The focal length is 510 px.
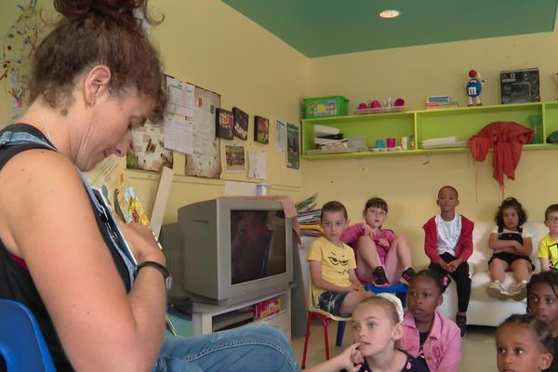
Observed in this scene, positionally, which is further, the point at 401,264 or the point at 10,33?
the point at 401,264

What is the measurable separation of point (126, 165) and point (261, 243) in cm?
89

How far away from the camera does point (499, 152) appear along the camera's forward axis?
4.25m

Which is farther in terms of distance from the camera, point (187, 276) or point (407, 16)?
point (407, 16)

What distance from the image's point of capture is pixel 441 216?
4219 mm

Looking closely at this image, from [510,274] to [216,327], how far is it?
2.32m

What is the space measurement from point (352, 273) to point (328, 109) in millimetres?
1948

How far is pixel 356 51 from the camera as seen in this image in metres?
4.86

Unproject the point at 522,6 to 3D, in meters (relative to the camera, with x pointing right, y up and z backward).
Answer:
(1.79, 1.32, -3.76)

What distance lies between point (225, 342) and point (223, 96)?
2.77m

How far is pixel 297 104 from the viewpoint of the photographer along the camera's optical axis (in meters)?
4.81

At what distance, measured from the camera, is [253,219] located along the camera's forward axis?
9.50 ft

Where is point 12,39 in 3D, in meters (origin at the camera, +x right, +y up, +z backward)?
(-1.34, 0.73, -2.57)

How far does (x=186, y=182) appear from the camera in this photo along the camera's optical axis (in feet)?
10.4

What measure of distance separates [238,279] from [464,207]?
2.58m

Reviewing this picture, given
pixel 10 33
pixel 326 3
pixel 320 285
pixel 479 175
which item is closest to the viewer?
pixel 10 33

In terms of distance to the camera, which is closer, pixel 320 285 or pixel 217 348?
pixel 217 348

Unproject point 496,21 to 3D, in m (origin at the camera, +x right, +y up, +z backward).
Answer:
(1.74, 1.32, -4.11)

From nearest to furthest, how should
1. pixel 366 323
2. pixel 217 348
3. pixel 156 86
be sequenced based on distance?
pixel 156 86 < pixel 217 348 < pixel 366 323

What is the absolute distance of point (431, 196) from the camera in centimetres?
461

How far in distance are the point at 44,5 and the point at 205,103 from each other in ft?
3.65

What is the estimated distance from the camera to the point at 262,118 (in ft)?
13.3

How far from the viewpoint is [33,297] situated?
2.15ft
